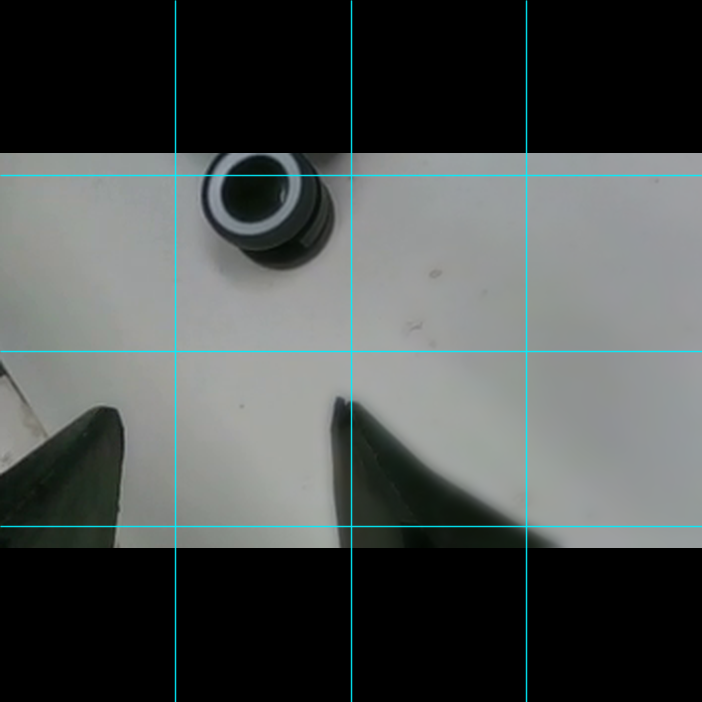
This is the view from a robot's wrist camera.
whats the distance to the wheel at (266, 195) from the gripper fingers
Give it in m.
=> ~0.225 m.
